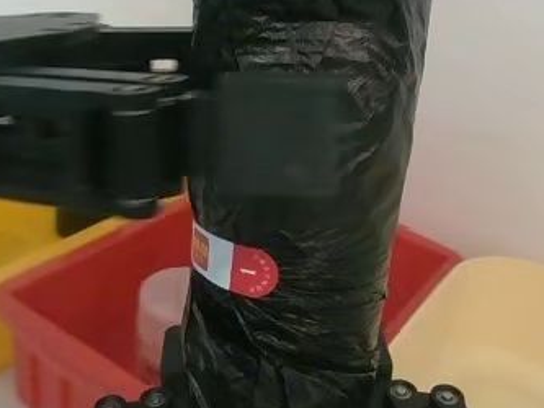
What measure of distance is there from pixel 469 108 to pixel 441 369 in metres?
0.188

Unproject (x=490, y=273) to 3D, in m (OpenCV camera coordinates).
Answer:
(0.140, 0.044, 0.416)

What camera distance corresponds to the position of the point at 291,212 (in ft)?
0.422

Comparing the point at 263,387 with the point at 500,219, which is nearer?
the point at 263,387

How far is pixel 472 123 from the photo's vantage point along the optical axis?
1.554 feet

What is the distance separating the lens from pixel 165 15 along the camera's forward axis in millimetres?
591

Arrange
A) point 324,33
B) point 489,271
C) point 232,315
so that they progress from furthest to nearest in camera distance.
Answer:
point 489,271, point 232,315, point 324,33

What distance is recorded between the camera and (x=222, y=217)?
5.29 inches

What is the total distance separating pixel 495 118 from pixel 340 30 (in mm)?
377

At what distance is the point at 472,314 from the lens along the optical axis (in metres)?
0.424

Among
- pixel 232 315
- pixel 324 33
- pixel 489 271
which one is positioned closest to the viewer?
pixel 324 33

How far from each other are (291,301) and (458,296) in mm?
292

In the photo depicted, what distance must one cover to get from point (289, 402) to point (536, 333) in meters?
0.337

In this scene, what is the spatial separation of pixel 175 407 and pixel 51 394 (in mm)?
202

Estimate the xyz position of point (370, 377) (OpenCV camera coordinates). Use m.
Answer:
(0.023, 0.041, 0.151)

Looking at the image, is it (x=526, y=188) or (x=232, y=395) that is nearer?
(x=232, y=395)

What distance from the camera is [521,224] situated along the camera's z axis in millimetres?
475

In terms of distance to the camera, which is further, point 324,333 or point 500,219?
point 500,219

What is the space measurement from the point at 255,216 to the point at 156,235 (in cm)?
28.2

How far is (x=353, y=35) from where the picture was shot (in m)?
0.117

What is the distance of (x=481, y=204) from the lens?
48.8 centimetres

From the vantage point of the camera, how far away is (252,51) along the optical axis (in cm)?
12.0

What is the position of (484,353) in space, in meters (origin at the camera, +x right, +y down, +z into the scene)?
(0.141, 0.100, 0.433)
